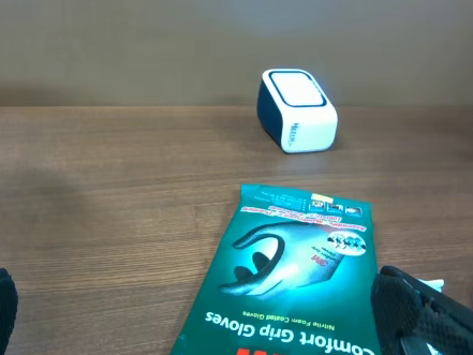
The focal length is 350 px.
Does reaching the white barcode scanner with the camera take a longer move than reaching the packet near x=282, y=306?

yes

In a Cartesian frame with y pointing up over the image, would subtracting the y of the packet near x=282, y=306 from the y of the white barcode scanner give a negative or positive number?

positive

